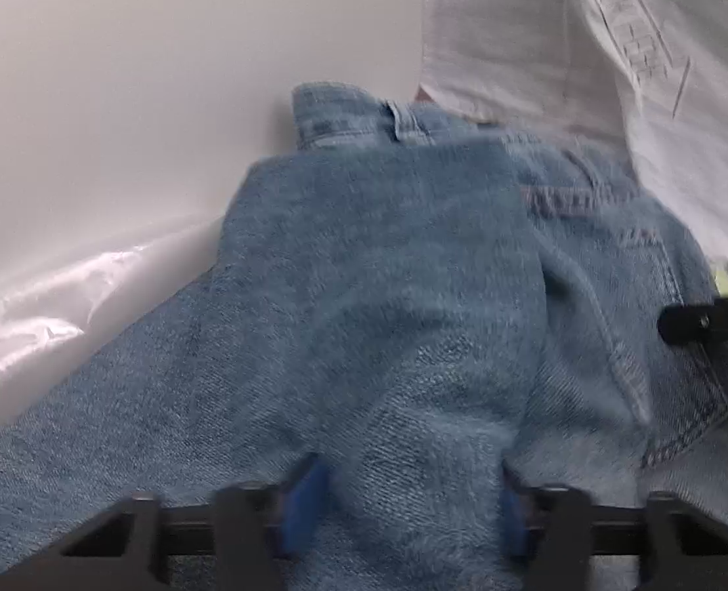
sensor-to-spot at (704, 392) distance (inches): 7
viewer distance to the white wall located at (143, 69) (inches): 9
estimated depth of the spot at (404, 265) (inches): 6
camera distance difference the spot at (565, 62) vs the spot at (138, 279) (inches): 4
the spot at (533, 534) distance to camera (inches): 3
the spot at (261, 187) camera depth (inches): 8
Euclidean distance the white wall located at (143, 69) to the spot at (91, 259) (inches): 4
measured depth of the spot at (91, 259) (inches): 8
